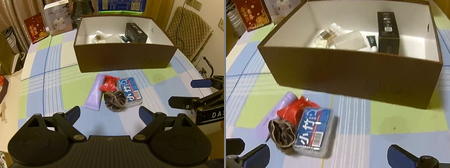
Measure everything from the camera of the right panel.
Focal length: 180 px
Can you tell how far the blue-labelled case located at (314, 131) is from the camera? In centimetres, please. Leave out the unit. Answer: 29.1
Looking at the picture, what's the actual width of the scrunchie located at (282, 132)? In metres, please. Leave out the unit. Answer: 0.042
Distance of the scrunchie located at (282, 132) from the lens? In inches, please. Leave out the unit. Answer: 11.4
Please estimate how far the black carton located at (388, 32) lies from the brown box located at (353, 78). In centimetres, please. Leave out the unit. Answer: 13.6
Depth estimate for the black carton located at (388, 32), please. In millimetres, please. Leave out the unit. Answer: 341
